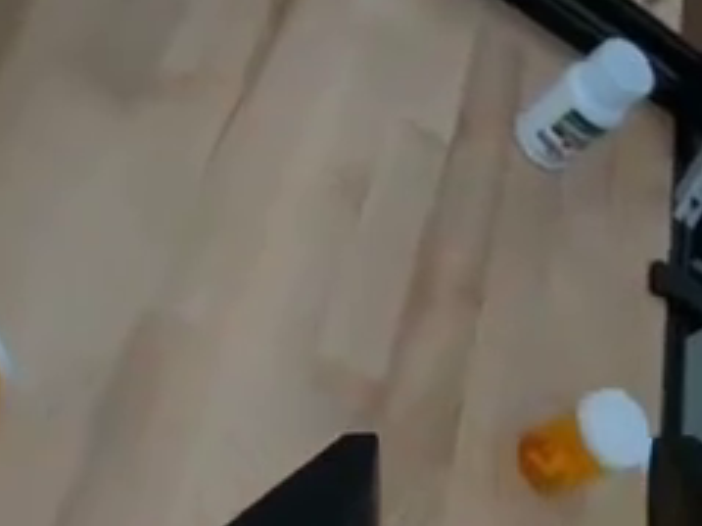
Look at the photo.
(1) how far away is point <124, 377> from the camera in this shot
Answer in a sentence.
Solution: The camera is 46.1 centimeters from point <124, 377>.
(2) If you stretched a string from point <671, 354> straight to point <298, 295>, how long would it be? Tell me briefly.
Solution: roughly 29.0 centimeters
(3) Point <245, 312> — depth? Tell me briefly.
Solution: About 50.8 centimeters.
